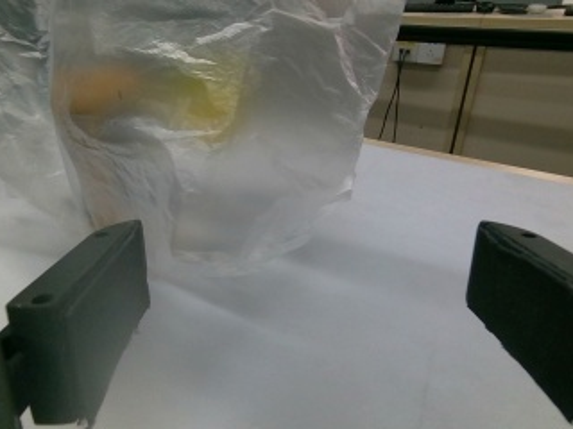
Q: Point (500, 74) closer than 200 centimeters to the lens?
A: Yes.
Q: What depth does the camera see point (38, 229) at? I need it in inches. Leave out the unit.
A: 12.9
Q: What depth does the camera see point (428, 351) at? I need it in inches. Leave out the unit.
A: 8.7
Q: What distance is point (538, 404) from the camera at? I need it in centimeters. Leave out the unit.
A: 19.5
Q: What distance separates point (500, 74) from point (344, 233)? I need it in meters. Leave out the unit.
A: 1.358
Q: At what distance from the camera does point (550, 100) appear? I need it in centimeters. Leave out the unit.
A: 133.5
